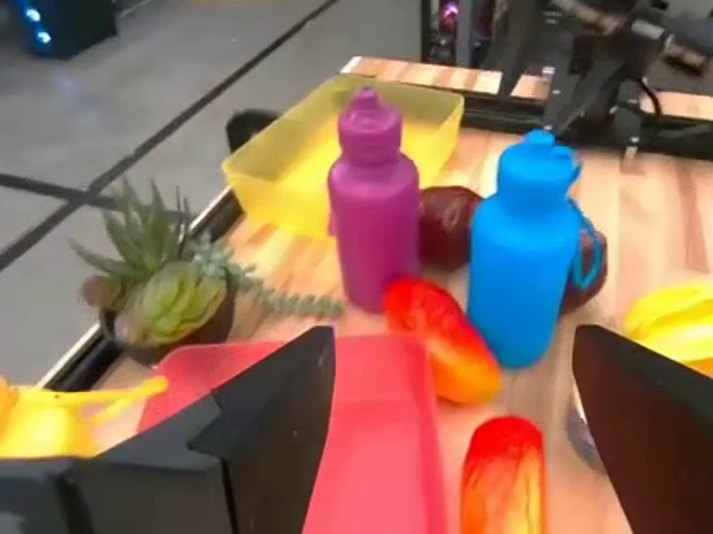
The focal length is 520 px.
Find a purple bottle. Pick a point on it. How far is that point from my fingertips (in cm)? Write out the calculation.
Where the fingertips would meet: at (464, 340), depth: about 11.0 cm
Purple bottle: at (371, 179), depth: about 38.8 cm
Ahead = object depth - fingertip depth = 38.8 - 11.0 = 27.8 cm
Right of the fingertips: about -4.3 cm
Down from the fingertips: about -7.0 cm
Total distance = sqrt(ahead^2 + right^2 + down^2) = sqrt(27.8^2 + (-4.3)^2 + (-7.0)^2) = 29.0 cm
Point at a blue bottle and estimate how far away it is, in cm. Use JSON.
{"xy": [529, 221], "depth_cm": 34.2}
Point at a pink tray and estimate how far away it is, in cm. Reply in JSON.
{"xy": [378, 492], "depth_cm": 35.4}
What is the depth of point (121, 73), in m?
2.945
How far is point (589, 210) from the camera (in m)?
0.580
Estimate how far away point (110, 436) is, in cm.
38.4
